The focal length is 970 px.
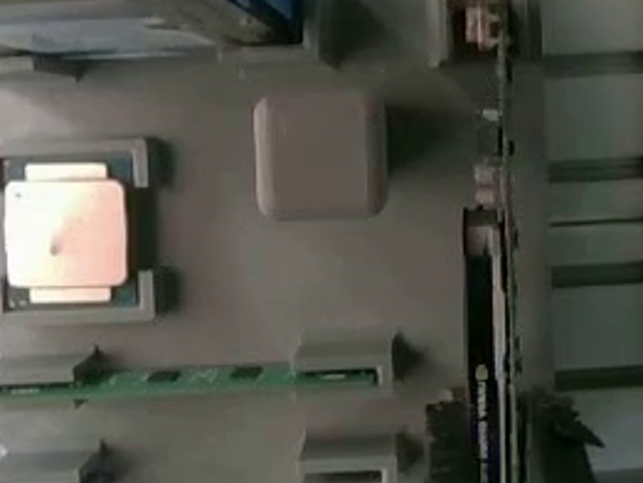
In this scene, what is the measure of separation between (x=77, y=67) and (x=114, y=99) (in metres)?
0.017

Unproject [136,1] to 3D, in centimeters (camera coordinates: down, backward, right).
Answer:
(-5.5, -22.4, -4.2)

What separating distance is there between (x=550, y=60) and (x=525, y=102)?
0.020 meters

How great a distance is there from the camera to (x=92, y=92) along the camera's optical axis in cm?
36.5

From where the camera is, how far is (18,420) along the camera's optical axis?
0.382 m

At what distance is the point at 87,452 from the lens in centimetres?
37.5

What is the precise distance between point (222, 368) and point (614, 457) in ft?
0.493

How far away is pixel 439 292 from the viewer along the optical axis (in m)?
0.363

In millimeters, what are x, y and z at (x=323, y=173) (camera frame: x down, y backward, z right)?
(-16, -222, 1)

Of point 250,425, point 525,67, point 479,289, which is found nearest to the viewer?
point 479,289

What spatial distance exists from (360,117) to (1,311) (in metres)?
0.197

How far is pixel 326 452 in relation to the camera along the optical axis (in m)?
0.359

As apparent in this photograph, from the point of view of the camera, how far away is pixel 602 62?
35.1 cm

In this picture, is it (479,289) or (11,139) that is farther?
(11,139)

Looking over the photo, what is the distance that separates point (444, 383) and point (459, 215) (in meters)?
0.063

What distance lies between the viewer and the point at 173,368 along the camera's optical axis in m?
0.372

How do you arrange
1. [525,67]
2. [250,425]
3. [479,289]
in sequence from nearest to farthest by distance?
[479,289], [525,67], [250,425]

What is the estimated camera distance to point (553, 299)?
363mm

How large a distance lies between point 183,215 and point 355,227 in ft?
0.207

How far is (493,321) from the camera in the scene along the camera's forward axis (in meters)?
0.286

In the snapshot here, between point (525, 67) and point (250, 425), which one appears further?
point (250, 425)

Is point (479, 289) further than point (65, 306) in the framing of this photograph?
No

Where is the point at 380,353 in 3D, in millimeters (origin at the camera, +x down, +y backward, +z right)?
(39, -347, 21)
